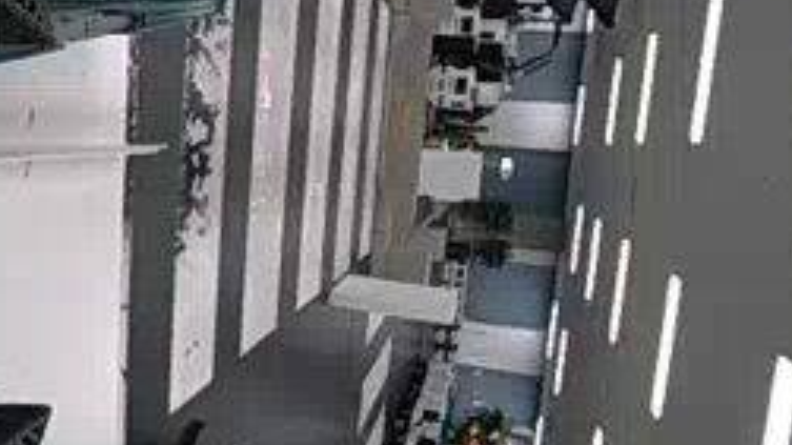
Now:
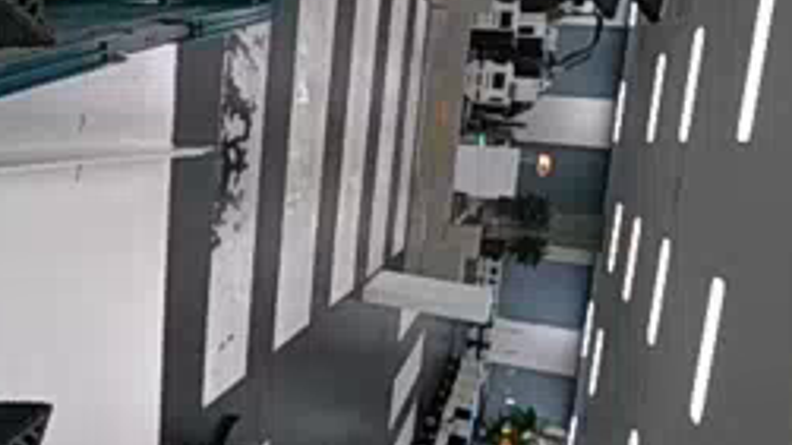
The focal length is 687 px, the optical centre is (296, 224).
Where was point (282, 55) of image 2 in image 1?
[244, 60]
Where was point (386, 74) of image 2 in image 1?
[349, 80]
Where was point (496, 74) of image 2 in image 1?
[459, 79]
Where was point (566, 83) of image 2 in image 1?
[526, 88]
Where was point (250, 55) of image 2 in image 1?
[212, 59]
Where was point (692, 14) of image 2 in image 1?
[645, 20]
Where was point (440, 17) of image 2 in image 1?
[402, 23]
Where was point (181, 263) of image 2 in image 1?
[145, 269]
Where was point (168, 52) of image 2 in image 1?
[119, 47]
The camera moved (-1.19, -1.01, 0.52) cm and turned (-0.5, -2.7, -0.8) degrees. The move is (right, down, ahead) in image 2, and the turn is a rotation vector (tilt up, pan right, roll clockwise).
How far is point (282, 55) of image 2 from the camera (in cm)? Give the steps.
Same point in image 1: (244, 60)
Lens distortion: small
Corrected for the turn = (244, 60) rotated by (0.5, 2.7, 0.8) degrees = (279, 54)
Parallax in x = 279 - 282 = -3 px, too small to triangulate
Depth ≈ 292.2 cm
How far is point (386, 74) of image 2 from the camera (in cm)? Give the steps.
Same point in image 1: (349, 80)
Lens distortion: small
Corrected for the turn = (349, 80) rotated by (0.5, 2.7, 0.8) degrees = (384, 74)
Parallax in x = 384 - 386 = -2 px, too small to triangulate
Depth ≈ 488.0 cm
